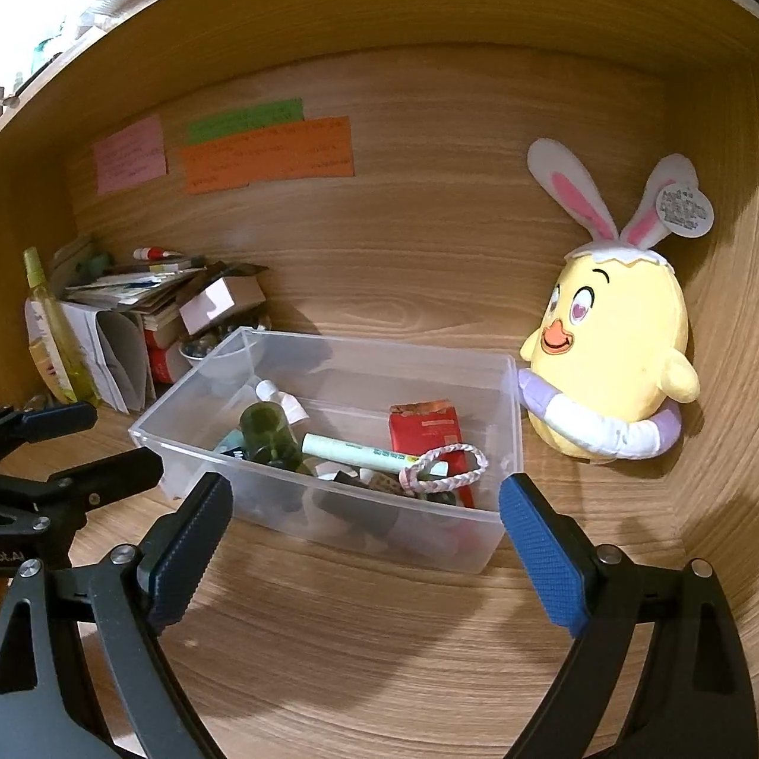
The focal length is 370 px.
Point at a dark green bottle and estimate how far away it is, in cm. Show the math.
Position in the image: (269, 430)
Endpoints: (245, 447), (291, 432)
Apparent size = sqrt((291 - 245)^2 + (447 - 432)^2) = 48 px
True size: about 3.7 cm
Distance from the camera = focal length * true size / apparent size = 370 * 3.7 / 48 = 28.5 cm
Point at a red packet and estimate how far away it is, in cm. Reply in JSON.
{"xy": [424, 430], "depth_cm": 28.7}
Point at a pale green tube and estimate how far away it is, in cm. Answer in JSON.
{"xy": [359, 454], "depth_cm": 26.0}
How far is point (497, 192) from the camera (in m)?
0.298
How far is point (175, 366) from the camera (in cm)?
38.9
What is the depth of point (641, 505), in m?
0.225
